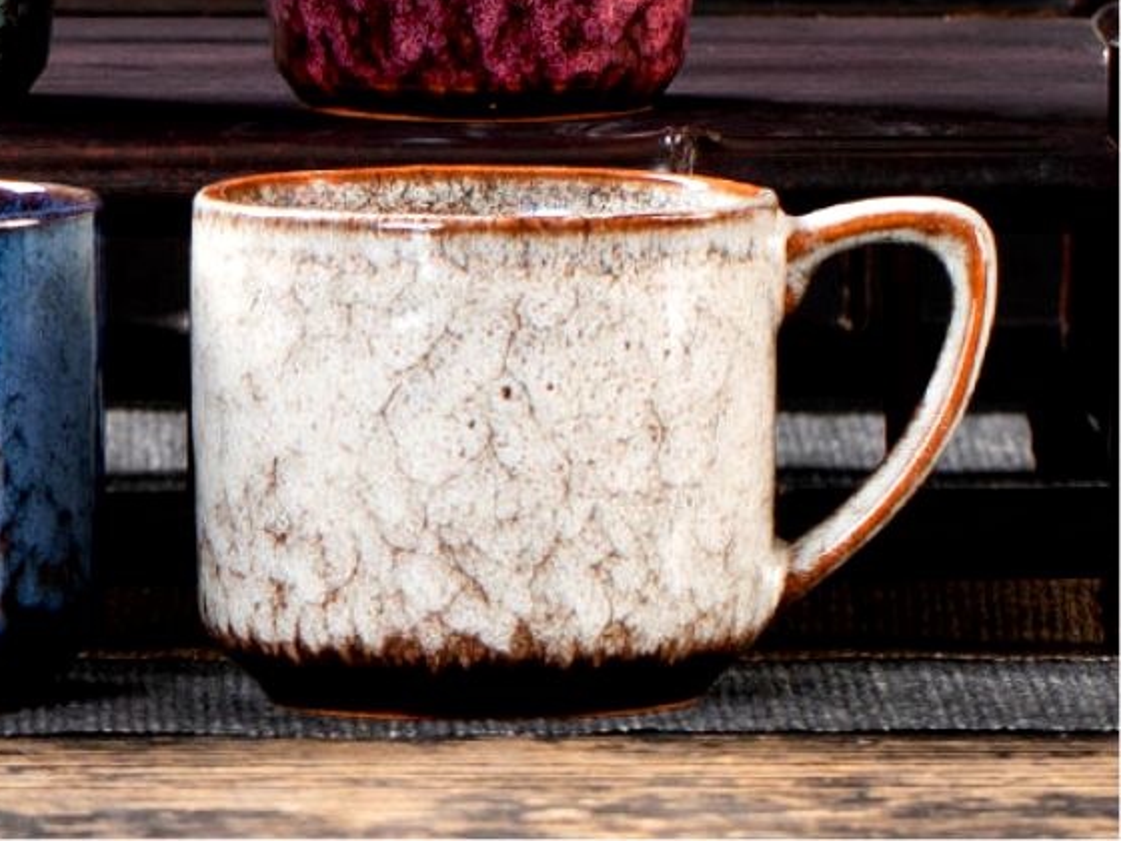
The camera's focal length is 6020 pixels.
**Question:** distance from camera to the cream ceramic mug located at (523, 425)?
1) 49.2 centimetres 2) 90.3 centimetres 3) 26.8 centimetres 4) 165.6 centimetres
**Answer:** 2

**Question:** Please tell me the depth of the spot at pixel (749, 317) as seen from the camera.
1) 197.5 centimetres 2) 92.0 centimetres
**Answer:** 2

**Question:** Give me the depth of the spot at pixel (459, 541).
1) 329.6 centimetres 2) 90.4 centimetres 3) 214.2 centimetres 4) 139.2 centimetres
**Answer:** 2

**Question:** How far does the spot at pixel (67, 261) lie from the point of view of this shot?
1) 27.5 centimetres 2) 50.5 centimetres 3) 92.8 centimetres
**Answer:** 3

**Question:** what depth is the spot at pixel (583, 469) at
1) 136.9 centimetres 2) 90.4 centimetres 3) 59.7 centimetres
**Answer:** 2

